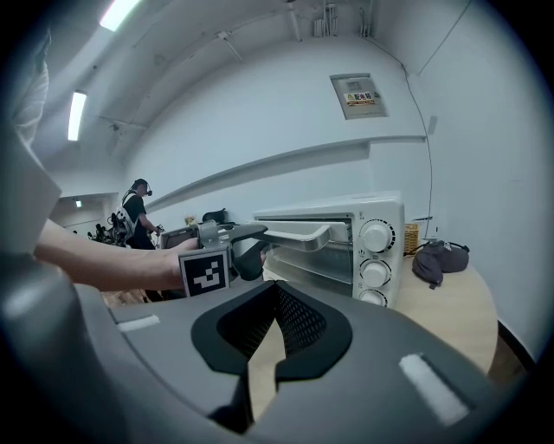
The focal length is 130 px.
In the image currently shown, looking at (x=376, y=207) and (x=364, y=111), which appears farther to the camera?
(x=364, y=111)

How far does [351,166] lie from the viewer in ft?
3.520

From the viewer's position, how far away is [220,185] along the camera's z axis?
1439 millimetres

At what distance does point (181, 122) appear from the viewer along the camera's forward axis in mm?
1339

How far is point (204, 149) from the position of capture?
1.293 metres

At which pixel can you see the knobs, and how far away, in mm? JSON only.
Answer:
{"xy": [377, 236], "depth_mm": 153}

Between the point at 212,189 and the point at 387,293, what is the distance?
1703 millimetres

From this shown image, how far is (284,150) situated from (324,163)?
0.389 metres

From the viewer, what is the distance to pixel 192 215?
1.602m

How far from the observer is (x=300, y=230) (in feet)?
0.814

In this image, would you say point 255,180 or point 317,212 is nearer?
point 317,212

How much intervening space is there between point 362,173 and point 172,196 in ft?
8.148

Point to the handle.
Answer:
(303, 233)

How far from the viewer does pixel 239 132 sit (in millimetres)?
1159

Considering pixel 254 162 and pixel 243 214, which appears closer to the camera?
pixel 254 162

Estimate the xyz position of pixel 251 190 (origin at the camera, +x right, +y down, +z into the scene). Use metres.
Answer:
(-0.279, -0.296, 1.351)

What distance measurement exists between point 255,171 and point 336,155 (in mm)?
809

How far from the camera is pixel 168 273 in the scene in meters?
0.124

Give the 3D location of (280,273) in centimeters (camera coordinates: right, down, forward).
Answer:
(1.1, 19.9, 45.0)
